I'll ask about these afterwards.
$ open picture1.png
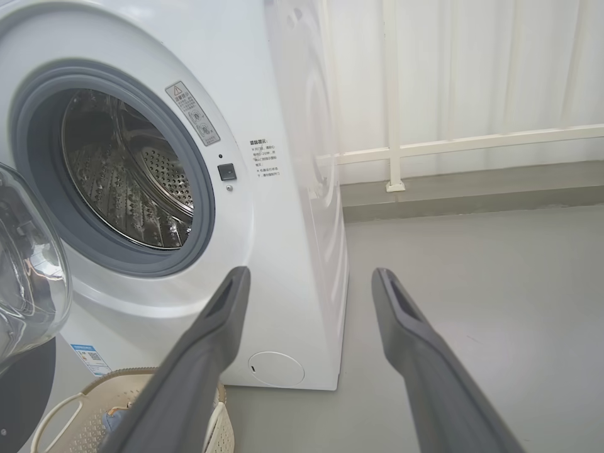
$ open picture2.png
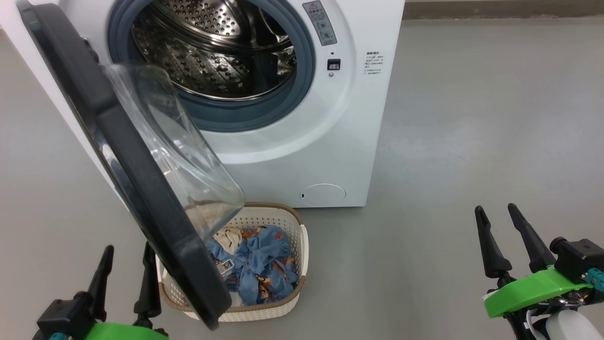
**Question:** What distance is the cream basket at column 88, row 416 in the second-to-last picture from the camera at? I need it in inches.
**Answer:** The depth is 20.7 in.

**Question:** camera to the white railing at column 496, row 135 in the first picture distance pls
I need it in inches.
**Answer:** It's roughly 47.0 in from the lens.

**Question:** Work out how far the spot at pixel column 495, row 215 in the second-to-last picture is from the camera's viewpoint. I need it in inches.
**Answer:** Looks like 44.6 in.

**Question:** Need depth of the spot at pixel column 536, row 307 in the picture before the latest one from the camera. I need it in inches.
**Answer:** It's 28.0 in away.

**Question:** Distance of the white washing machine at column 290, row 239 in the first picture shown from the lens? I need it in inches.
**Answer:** Roughly 17.1 in from the viewpoint.

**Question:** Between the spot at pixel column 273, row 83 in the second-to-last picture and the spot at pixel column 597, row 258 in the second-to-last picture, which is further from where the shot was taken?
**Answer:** The spot at pixel column 597, row 258 in the second-to-last picture sits farther back.

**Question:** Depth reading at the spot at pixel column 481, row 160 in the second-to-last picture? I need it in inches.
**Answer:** It's 52.6 in away.

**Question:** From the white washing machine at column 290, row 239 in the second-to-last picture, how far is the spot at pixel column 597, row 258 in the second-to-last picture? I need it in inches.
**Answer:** Best guess: 35.7 in.

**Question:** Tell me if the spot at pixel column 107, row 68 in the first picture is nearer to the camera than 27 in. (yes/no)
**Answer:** Yes.

